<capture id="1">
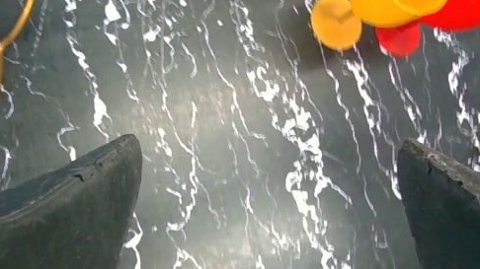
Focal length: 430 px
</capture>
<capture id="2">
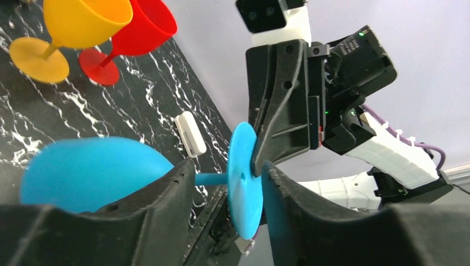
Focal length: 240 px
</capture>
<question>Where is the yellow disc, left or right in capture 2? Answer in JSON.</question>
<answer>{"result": "left"}</answer>
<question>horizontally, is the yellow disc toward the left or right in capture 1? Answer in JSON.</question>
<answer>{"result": "right"}</answer>
